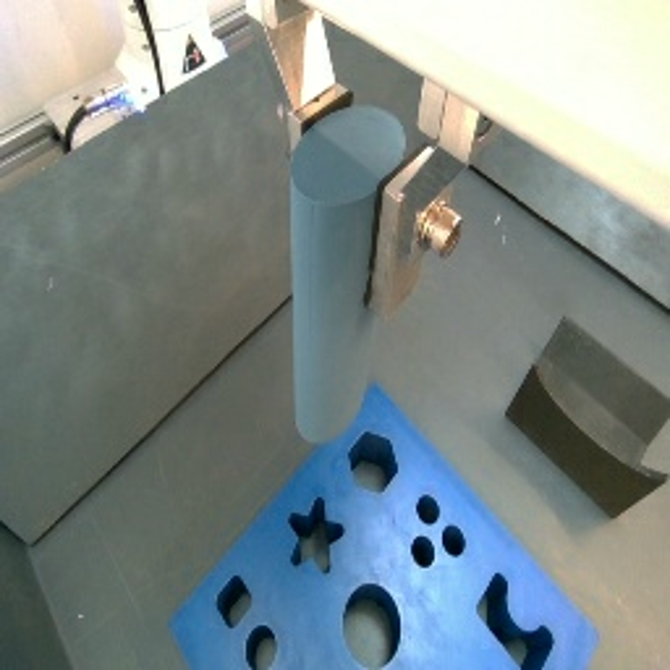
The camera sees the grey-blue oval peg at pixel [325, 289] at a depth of 5.2 in.
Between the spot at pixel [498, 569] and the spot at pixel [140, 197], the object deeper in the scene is the spot at pixel [140, 197].
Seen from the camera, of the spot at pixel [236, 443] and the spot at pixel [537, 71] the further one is the spot at pixel [236, 443].
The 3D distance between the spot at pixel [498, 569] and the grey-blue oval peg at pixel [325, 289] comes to 10.7 in.
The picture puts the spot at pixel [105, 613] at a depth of 13.8 in.
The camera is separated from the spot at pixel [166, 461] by 16.2 in.
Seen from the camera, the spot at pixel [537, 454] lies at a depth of 16.3 in.
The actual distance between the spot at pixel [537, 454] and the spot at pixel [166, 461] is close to 14.8 in.
